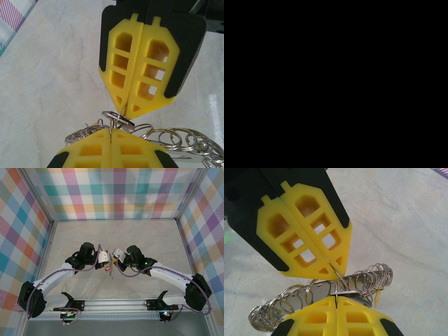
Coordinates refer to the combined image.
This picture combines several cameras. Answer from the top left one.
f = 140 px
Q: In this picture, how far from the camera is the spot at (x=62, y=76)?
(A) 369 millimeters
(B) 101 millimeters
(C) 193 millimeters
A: (A)
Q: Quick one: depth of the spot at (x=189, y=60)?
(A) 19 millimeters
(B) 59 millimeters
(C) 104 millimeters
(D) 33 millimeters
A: (B)
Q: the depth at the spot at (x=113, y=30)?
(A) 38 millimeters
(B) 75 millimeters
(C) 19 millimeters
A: (B)
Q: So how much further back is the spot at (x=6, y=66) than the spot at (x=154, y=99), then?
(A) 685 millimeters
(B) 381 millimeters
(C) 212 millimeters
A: (B)
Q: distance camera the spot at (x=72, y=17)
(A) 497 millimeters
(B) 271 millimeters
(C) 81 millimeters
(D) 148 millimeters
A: (A)
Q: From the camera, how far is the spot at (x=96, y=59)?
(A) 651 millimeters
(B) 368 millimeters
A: (B)
